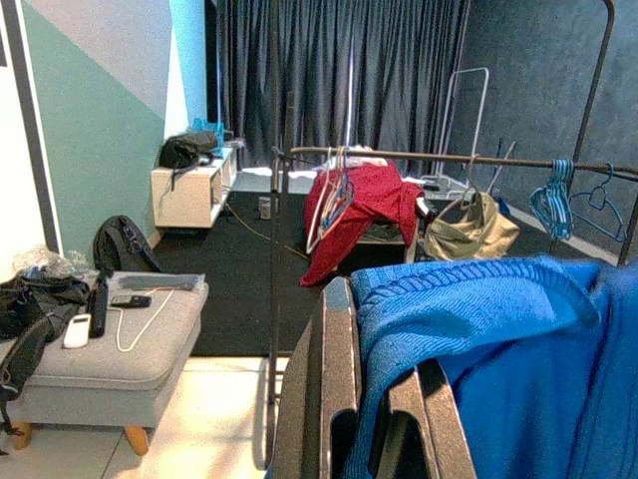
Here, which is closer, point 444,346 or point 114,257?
point 444,346

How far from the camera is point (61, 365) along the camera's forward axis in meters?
0.89

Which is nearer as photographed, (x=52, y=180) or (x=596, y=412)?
(x=596, y=412)

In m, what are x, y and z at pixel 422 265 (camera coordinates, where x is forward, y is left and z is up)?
(0.092, -0.023, -0.006)

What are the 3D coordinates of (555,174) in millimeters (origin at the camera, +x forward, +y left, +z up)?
(1070, -624, 170)

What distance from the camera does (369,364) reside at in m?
0.07

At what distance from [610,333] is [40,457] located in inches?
51.28

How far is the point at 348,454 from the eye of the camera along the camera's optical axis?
2.67 inches

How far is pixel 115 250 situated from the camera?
1547 millimetres

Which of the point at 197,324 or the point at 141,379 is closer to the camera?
the point at 141,379

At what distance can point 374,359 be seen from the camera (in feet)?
0.24

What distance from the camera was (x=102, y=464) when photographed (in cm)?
100.9

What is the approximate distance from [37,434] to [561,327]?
1357 mm

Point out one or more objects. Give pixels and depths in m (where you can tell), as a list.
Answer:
- dark clothes rail [439,156]
- red garment [354,205]
- blue fabric [478,330]: 0.077 m

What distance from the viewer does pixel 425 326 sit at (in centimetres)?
7.7

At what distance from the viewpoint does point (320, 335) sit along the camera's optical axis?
76mm

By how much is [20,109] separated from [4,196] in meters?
0.25
